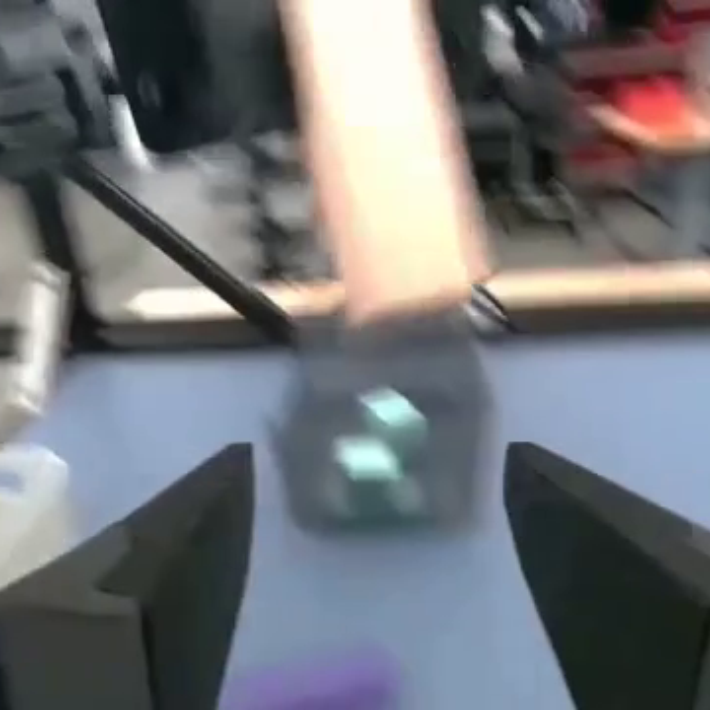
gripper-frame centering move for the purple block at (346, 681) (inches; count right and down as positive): (0.1, 7.5)
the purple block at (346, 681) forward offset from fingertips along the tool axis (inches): 5.1
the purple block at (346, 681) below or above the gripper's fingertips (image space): below
